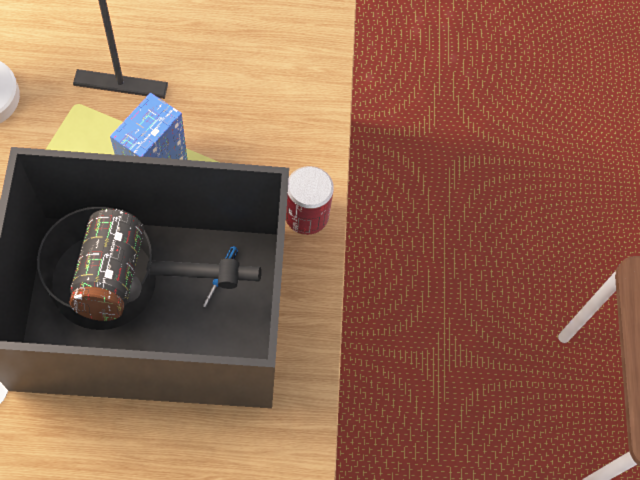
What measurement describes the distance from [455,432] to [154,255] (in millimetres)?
1043

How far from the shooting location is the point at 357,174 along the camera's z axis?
260.6 centimetres

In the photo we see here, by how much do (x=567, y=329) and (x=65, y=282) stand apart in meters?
1.303

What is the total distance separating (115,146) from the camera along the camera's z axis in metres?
1.501

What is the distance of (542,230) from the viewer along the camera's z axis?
2.573 metres

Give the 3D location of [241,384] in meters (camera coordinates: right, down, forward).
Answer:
(-0.111, 0.204, 1.396)

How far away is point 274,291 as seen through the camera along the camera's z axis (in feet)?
4.441

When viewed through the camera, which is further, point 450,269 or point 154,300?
point 450,269

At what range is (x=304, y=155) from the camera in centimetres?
169.3

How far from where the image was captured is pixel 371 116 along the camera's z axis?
268.0cm

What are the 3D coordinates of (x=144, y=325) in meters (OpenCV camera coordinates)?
(-0.275, 0.134, 1.549)

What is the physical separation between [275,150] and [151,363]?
0.511m

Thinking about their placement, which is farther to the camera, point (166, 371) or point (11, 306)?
point (11, 306)

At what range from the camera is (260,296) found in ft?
5.185

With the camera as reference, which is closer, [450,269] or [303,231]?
[303,231]

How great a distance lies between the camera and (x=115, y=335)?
1539 mm

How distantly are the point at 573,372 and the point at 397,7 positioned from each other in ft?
3.752
